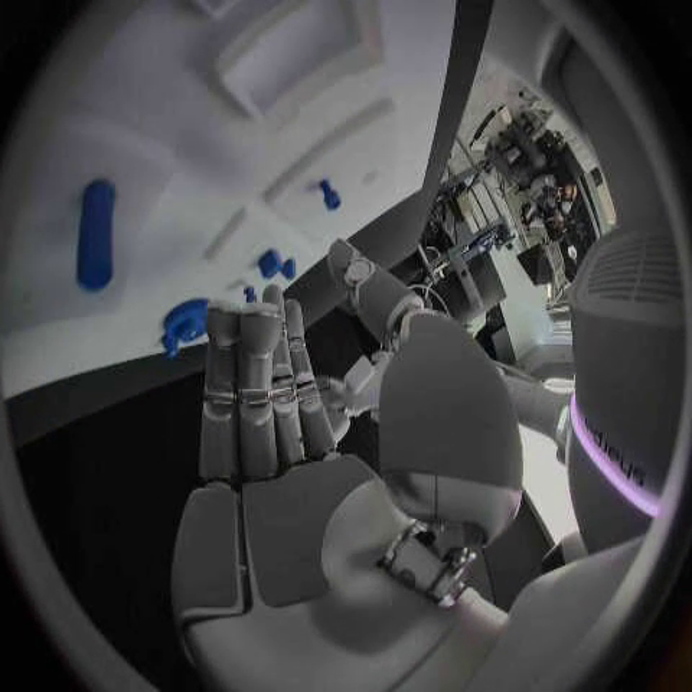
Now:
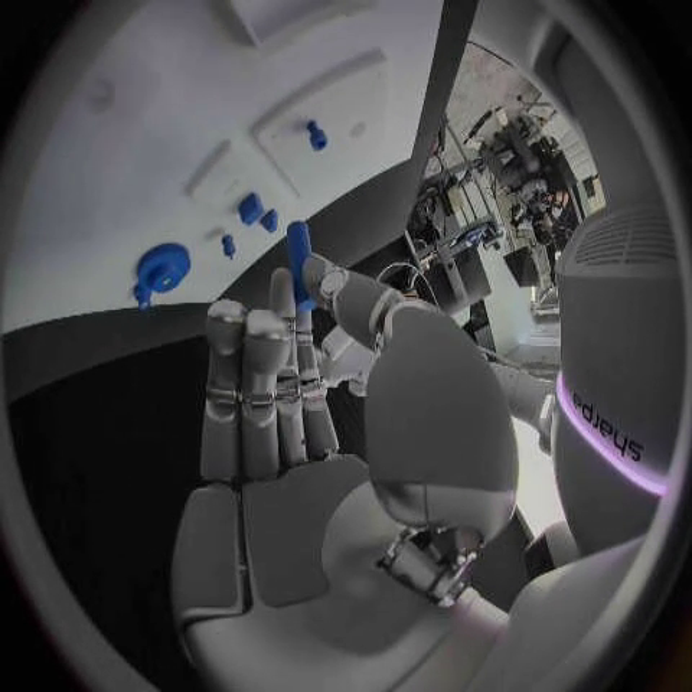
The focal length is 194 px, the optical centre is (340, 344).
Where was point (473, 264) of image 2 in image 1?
[487, 269]
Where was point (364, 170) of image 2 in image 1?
[376, 209]
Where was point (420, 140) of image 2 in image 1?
[431, 169]
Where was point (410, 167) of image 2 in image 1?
[421, 196]
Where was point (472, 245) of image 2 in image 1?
[484, 250]
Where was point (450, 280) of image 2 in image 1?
[464, 287]
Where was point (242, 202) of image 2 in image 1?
[262, 258]
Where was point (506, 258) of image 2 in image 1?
[519, 257]
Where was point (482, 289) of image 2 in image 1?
[496, 293]
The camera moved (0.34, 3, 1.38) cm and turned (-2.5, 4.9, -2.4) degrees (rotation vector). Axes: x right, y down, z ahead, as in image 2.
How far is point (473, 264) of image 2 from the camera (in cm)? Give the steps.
Match in image 1: (487, 269)
Lens distortion: too large to triangulate
Depth ≈ 126.1 cm
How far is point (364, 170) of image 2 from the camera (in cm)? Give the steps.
Match in image 1: (376, 209)
Lens distortion: too large to triangulate
Depth ≈ 21.4 cm
